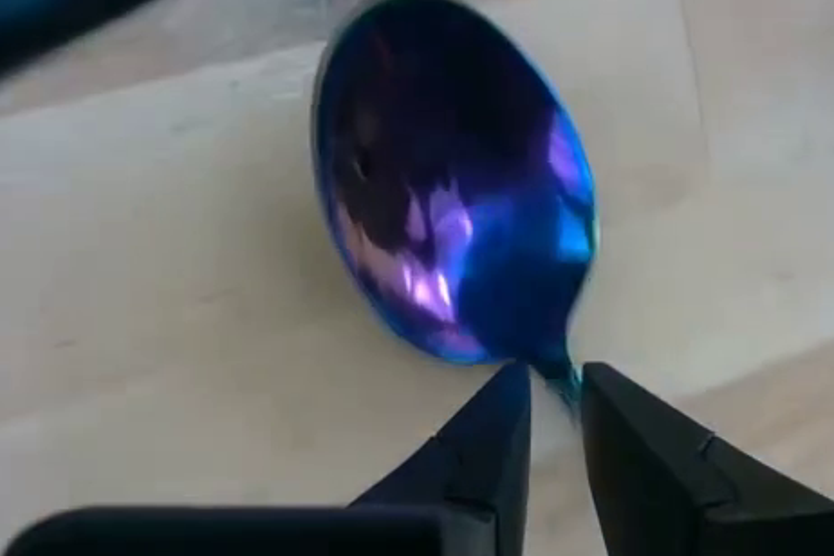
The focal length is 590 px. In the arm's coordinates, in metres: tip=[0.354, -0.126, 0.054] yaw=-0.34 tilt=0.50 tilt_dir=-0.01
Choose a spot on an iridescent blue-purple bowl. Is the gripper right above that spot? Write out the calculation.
Iridescent blue-purple bowl: at (455, 176)
Where the gripper would land: (556, 390)
Error right in the image ≈ -0.019 m
Error up in the image ≈ 0.040 m
Image right, in the arm's axes = (cos(yaw), sin(yaw)) = (cos(-0.34), sin(-0.34)) = (0.943, -0.333)
Image up, in the arm's axes = (-sin(yaw), cos(yaw)) = (0.333, 0.943)
Move = error right * image right + error up * image up = -0.019 * (0.943, -0.333) + 0.040 * (0.333, 0.943) = (-0.005, 0.044) m
New position = tip + move = (0.354, -0.126) + (-0.005, 0.044) = (0.349, -0.082) m
Length of the move = sqrt((-0.005)^2 + 0.044^2) = 0.044 m
Lined up (within 0.02 m)? 0.044 >= 0.02, so no
